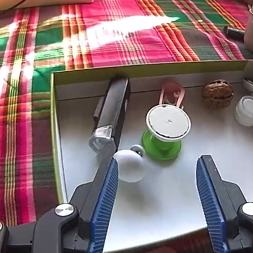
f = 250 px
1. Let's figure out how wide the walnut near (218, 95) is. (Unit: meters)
~0.030 m
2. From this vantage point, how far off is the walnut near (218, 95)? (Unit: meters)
~0.227 m
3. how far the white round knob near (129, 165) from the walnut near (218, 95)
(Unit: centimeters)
~11.2 cm
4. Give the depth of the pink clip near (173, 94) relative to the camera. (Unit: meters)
~0.225 m
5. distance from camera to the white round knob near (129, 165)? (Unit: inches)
~6.4 in
